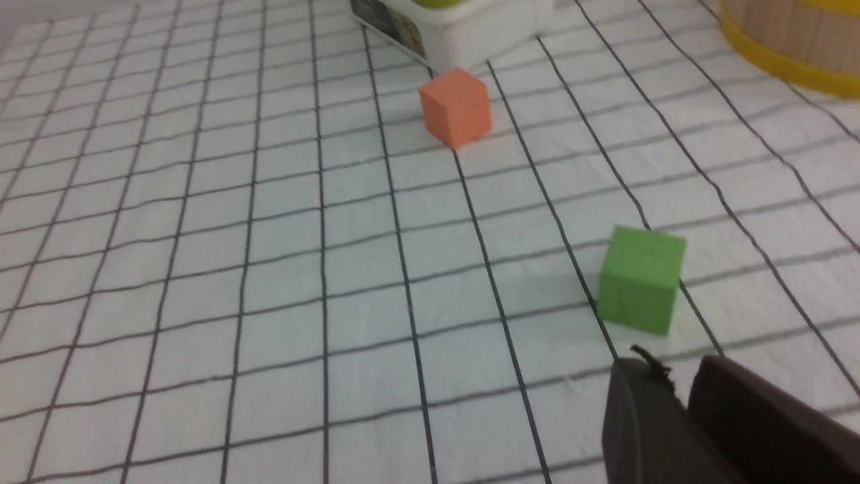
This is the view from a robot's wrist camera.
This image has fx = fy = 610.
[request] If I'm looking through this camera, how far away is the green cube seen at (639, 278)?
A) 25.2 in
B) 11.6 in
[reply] B) 11.6 in
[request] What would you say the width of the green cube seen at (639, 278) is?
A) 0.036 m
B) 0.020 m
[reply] A) 0.036 m
